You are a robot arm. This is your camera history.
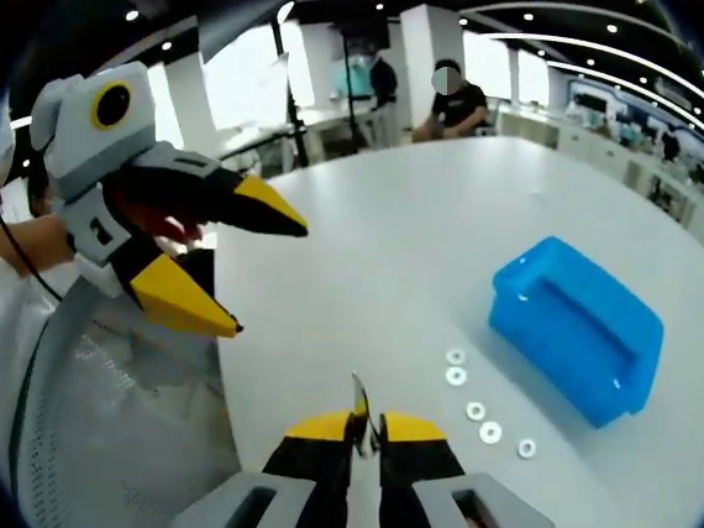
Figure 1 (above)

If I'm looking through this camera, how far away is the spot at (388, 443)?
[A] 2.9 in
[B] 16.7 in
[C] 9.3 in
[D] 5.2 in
[A] 2.9 in
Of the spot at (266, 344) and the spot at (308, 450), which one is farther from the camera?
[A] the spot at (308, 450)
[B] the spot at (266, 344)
[B] the spot at (266, 344)
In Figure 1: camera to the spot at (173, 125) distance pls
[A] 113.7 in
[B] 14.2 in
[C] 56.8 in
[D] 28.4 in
[A] 113.7 in
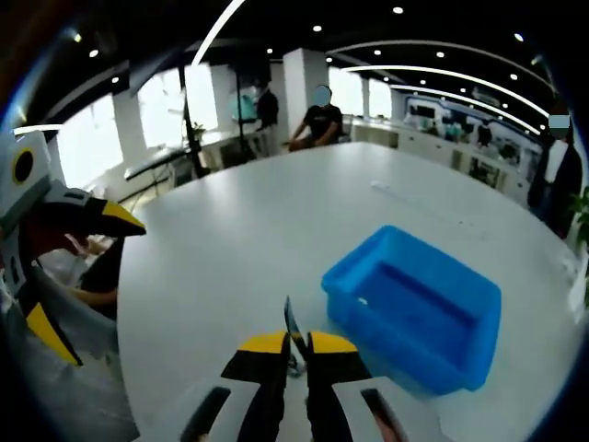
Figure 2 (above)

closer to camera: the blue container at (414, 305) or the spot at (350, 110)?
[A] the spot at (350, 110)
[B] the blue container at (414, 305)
[B] the blue container at (414, 305)
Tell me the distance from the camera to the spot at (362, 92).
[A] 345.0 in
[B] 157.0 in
[B] 157.0 in
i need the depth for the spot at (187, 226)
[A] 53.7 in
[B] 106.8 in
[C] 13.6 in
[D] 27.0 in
[C] 13.6 in
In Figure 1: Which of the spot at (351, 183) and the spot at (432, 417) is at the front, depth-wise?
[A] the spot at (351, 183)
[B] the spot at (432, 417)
[B] the spot at (432, 417)
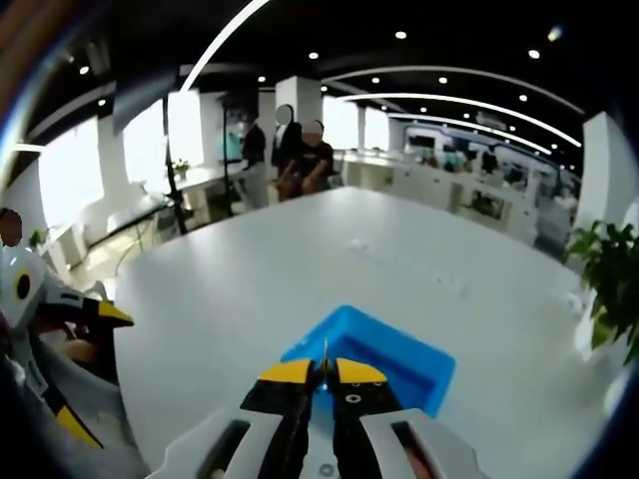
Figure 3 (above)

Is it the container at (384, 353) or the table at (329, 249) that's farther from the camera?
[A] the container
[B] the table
[B] the table
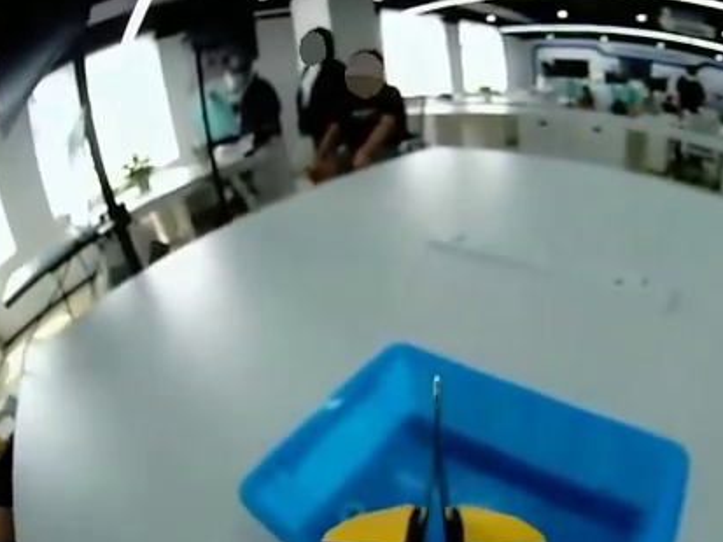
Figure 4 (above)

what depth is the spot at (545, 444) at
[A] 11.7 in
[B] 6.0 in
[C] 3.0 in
[B] 6.0 in
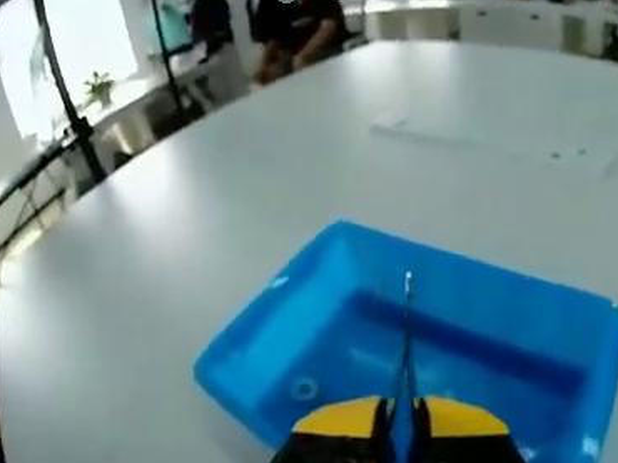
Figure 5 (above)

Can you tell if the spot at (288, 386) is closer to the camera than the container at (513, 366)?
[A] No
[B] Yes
[A] No
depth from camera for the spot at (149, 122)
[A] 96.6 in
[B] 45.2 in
[A] 96.6 in
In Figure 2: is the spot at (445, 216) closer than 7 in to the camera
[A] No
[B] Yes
[A] No
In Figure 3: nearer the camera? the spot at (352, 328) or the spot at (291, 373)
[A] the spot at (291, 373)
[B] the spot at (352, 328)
[A] the spot at (291, 373)
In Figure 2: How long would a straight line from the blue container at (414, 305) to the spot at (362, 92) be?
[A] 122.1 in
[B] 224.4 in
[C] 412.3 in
[B] 224.4 in
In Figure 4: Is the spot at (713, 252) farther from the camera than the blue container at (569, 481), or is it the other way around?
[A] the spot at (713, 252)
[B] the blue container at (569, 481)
[A] the spot at (713, 252)
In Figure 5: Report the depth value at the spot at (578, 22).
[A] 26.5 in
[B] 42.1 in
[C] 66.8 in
[C] 66.8 in
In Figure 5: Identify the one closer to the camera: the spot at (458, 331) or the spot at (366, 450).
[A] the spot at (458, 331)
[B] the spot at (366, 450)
[B] the spot at (366, 450)
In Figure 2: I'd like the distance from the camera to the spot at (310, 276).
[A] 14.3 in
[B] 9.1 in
[B] 9.1 in
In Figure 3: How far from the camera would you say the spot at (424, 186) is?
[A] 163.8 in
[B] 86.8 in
[B] 86.8 in
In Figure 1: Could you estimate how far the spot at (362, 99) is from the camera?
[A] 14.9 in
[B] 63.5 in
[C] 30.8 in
[B] 63.5 in
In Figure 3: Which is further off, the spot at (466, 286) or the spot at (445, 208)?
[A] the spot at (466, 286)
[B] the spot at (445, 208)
[B] the spot at (445, 208)
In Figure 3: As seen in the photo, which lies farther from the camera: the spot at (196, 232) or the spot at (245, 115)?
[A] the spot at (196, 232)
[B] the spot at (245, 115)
[B] the spot at (245, 115)
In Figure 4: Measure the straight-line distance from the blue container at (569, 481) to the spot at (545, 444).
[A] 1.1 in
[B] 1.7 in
[A] 1.1 in
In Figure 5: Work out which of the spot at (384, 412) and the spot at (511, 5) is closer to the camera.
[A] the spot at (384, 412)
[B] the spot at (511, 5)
[A] the spot at (384, 412)
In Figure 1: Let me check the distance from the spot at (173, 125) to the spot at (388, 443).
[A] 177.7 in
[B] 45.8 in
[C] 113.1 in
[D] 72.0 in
[A] 177.7 in
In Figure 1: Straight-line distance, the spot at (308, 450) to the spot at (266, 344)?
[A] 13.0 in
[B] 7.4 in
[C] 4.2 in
[B] 7.4 in
